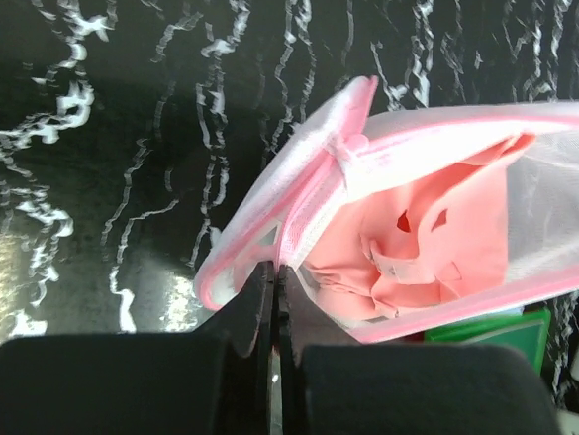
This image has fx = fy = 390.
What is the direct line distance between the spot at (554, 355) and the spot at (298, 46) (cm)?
49.3

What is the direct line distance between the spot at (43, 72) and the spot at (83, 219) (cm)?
9.0

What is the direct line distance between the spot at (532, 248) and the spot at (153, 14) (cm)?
26.8

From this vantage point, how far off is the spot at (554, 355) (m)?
0.492

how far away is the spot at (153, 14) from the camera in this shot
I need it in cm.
25.2

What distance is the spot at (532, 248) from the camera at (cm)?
20.4

